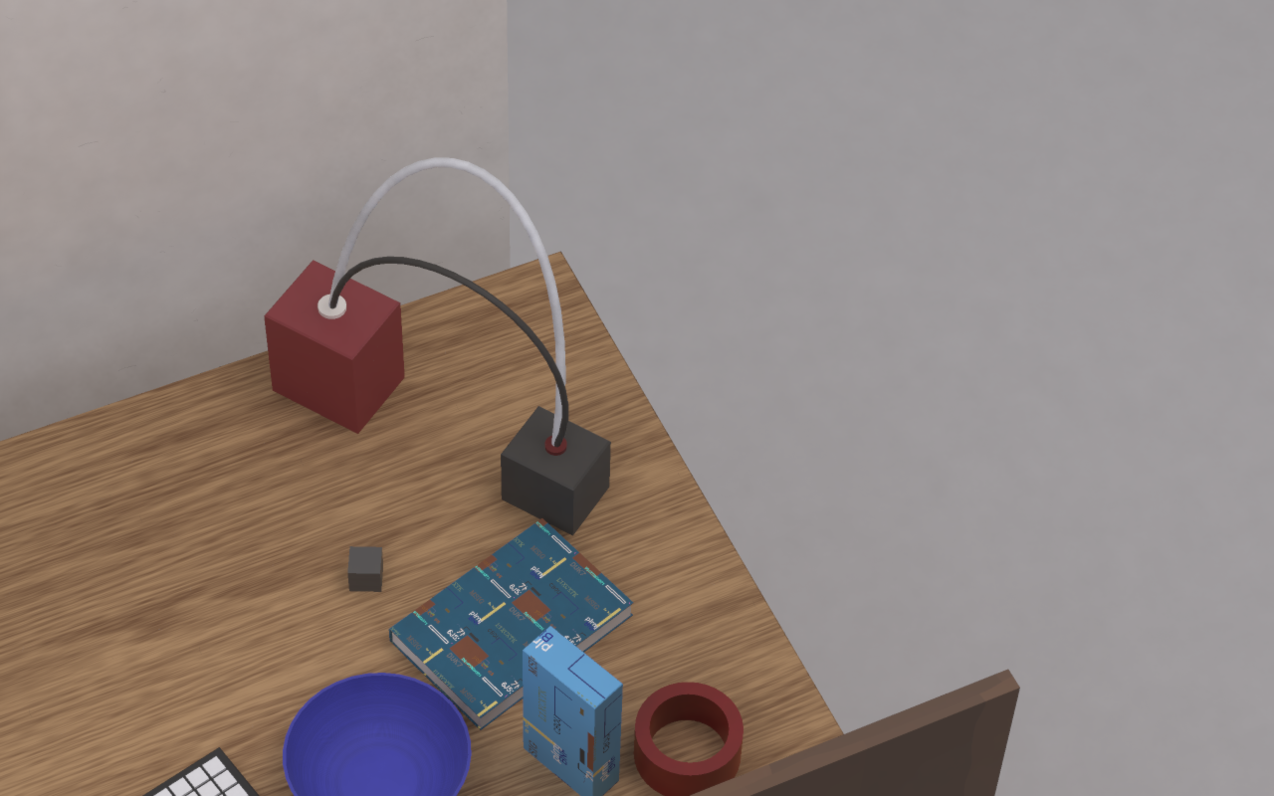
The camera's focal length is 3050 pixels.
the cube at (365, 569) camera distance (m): 3.04
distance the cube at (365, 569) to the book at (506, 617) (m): 0.15
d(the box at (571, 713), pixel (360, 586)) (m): 0.33
